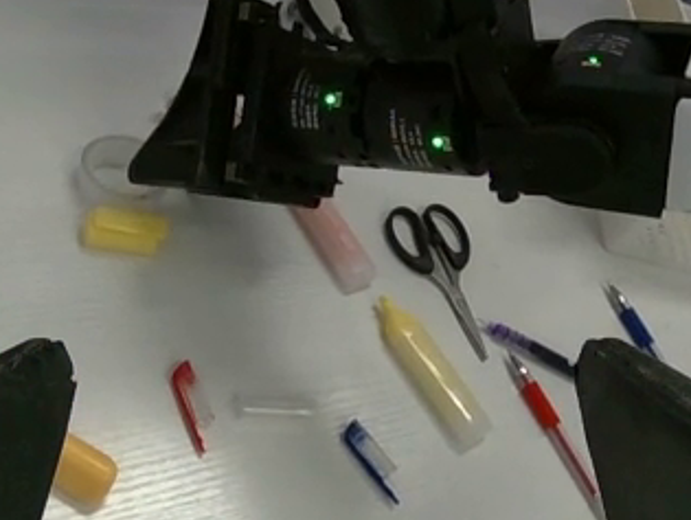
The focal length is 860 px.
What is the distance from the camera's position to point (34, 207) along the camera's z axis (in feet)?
1.545

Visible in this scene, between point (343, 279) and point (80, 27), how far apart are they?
0.793ft

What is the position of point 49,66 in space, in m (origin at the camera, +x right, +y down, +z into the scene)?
(-0.184, -0.120, 0.533)

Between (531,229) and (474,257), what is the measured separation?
0.064 meters

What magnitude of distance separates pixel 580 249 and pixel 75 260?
0.356m

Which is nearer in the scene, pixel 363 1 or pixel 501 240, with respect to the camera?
pixel 363 1

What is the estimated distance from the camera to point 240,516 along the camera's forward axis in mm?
416

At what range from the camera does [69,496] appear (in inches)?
15.36

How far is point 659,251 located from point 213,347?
0.353m

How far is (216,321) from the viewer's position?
474mm

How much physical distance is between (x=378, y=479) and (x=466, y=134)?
192 mm

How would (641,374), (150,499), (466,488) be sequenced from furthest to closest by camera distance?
(466,488)
(150,499)
(641,374)

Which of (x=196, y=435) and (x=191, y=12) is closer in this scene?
(x=196, y=435)

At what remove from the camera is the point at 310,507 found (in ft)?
1.419

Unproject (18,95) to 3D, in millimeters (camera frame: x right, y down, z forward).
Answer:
(-194, -98, 511)

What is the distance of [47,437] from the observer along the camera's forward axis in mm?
141

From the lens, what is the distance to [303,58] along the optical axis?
41.4 cm

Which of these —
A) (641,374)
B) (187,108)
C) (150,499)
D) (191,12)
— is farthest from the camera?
(191,12)

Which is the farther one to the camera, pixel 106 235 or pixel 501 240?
pixel 501 240

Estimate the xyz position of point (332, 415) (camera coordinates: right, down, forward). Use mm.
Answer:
(-7, 85, 468)

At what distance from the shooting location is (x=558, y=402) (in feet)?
1.752

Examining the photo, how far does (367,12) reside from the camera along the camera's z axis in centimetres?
34.7

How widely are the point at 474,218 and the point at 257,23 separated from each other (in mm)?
244
